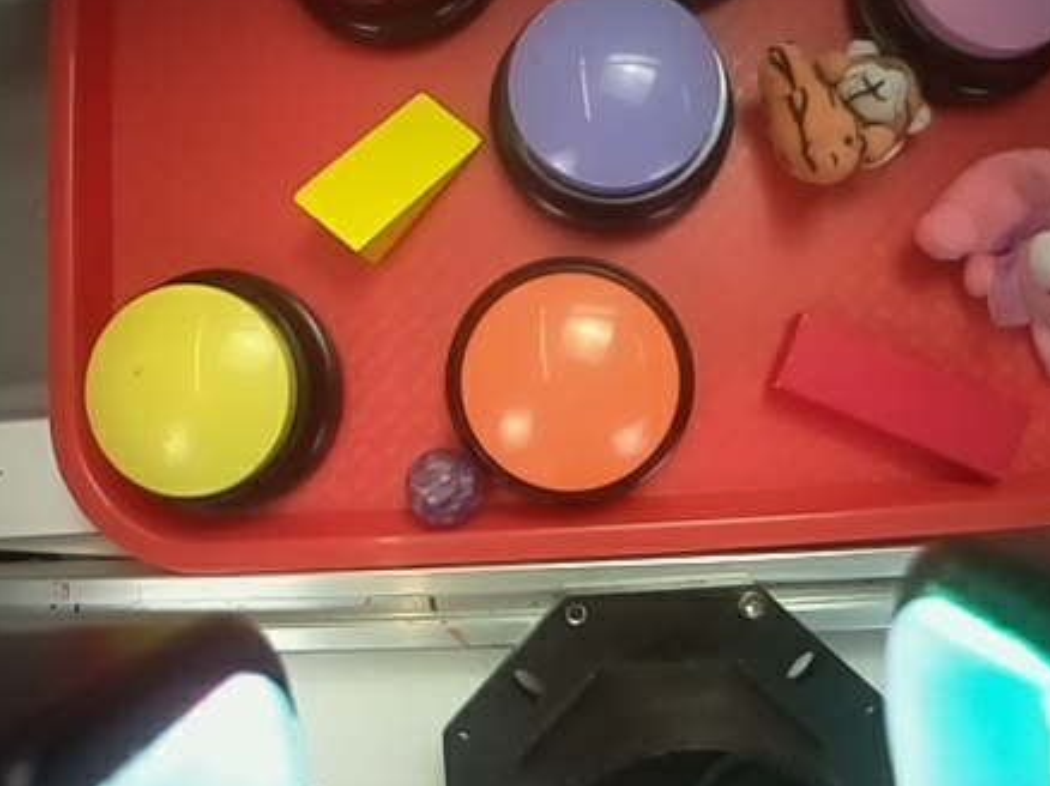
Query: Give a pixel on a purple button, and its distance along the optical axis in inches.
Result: (612, 94), 10.2 in
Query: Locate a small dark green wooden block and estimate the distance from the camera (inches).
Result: There isn't a small dark green wooden block in this view.
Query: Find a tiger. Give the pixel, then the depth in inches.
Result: (837, 111), 10.5 in
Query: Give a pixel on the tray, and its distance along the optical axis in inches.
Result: (185, 183), 11.4 in
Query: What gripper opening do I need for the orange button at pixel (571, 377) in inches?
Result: The width of the orange button at pixel (571, 377) is 3.2 in.
